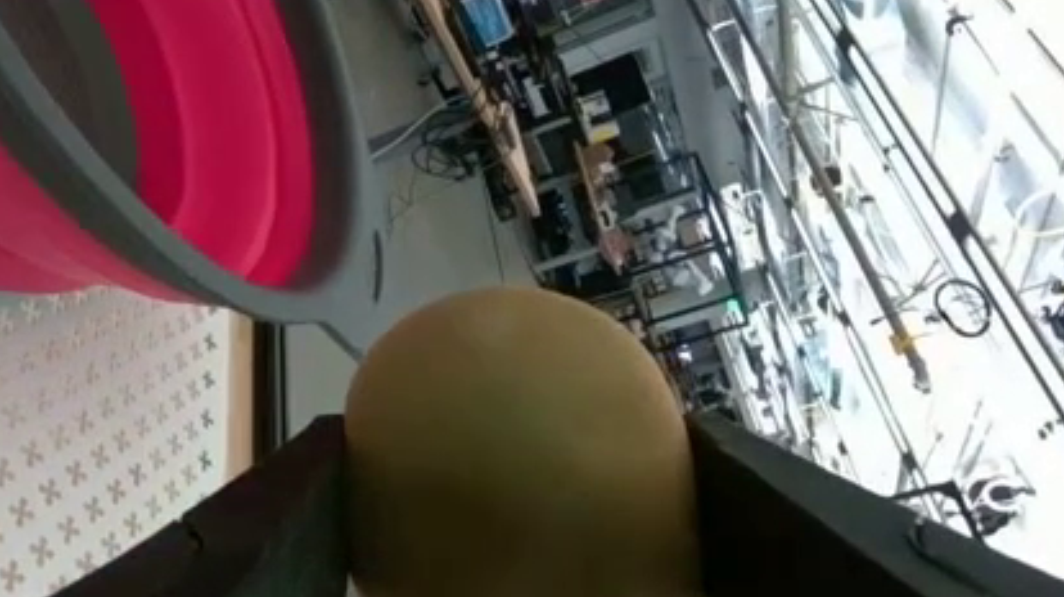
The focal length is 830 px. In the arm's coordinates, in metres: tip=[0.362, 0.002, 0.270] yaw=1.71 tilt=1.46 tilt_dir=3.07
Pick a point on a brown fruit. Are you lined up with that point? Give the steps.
Brown fruit: pixel (523, 510)
Spot straight below the gripper: (515, 447)
Offset right in the image ≈ -0.006 m
Offset up in the image ≈ -0.017 m
Image right, in the arm's axes = (cos(yaw), sin(yaw)) = (cos(1.71), sin(1.71)) = (-0.139, 0.990)
Image up, in the arm's axes = (-sin(yaw), cos(yaw)) = (-0.990, -0.139)
Move = offset right × image right + offset up × image up = -0.006 × (-0.139, 0.990) + (-0.017) × (-0.990, -0.139) = (0.018, -0.004) m
Target = tip + move = (0.362, 0.002) + (0.018, -0.004) = (0.380, -0.002) m
Length of the move = √(0.018² + (-0.004)²) = 0.018 m
Lined up (within 0.02 m)? 0.018 < 0.02, so yes
